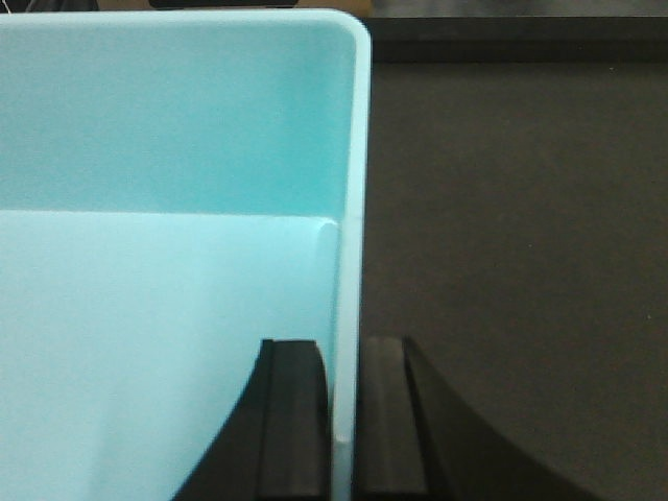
If I'm looking through this camera, how far away is the surface at (343, 160) (cm)? 19.6 cm
the surface at (460, 339) or the surface at (306, 319) nearer to camera The surface at (306, 319)
Tell me how far into the scene the surface at (116, 197) sits, measured from the camera. In cm, please. 23.5 cm
Give me the range from the camera to the surface at (177, 213). In cm, please. 24.4 cm
